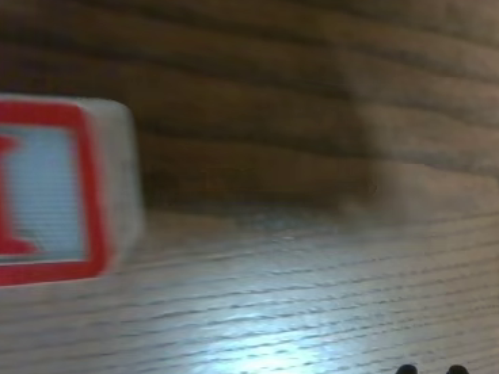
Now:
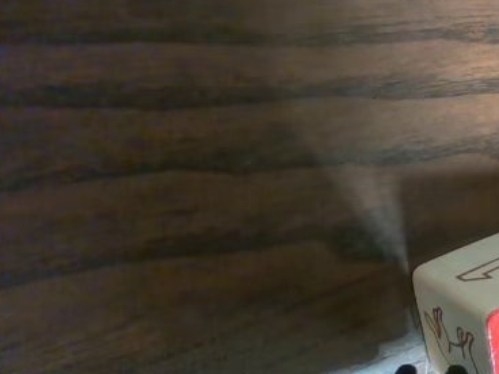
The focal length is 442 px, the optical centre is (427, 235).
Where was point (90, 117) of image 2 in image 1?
[408, 75]
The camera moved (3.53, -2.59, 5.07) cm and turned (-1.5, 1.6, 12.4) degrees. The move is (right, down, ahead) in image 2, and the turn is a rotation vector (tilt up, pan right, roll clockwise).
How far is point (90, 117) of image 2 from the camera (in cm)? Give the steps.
In image 1: (408, 75)
Lens distortion: too large to triangulate
Estimated depth: about 6.9 cm
